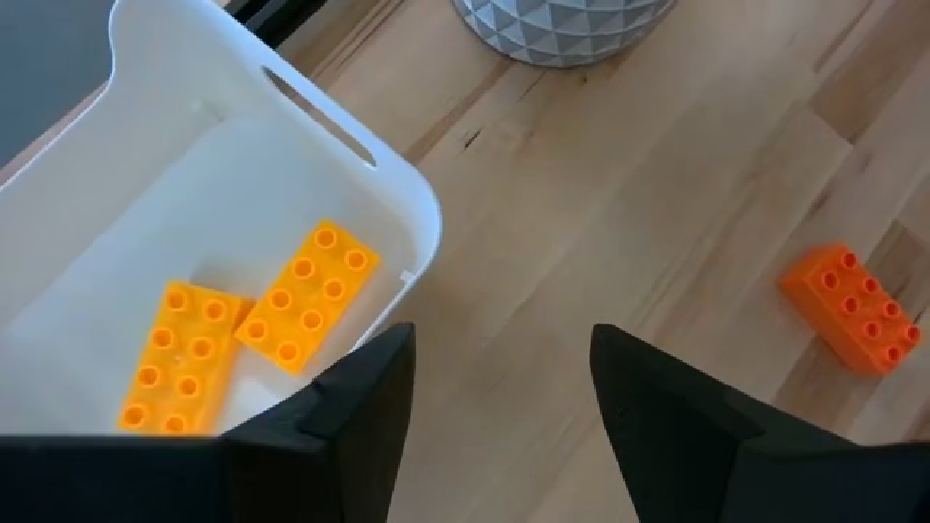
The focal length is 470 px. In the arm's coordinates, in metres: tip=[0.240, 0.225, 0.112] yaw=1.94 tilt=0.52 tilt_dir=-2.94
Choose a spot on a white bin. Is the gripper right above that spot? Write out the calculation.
White bin: pixel (350, 161)
Spot straight below the gripper: (465, 346)
Error right in the image ≈ -0.053 m
Error up in the image ≈ 0.081 m
Image right, in the arm's axes = (cos(yaw), sin(yaw)) = (cos(1.94), sin(1.94)) = (-0.361, 0.933)
Image up, in the arm's axes = (-sin(yaw), cos(yaw)) = (-0.933, -0.361)
Move = error right * image right + error up * image up = -0.053 * (-0.361, 0.933) + 0.081 * (-0.933, -0.361) = (-0.056, -0.079) m
Goal = tip + move = (0.240, 0.225) + (-0.056, -0.079) = (0.184, 0.146) m
Distance to move = sqrt((-0.056)^2 + (-0.079)^2) = 0.097 m
Lined up (within 0.02 m)? 0.097 >= 0.02, so no
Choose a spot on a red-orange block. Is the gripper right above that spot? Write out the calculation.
Red-orange block: pixel (853, 307)
Spot straight below the gripper: (465, 346)
Error right in the image ≈ 0.197 m
Error up in the image ≈ 0.019 m
Image right, in the arm's axes = (cos(yaw), sin(yaw)) = (cos(1.94), sin(1.94)) = (-0.361, 0.933)
Image up, in the arm's axes = (-sin(yaw), cos(yaw)) = (-0.933, -0.361)
Move = error right * image right + error up * image up = 0.197 * (-0.361, 0.933) + 0.019 * (-0.933, -0.361) = (-0.089, 0.177) m
Goal = tip + move = (0.240, 0.225) + (-0.089, 0.177) = (0.151, 0.402) m
Distance to move = sqrt((-0.089)^2 + 0.177^2) = 0.198 m
Lined up (within 0.02 m)? 0.198 >= 0.02, so no
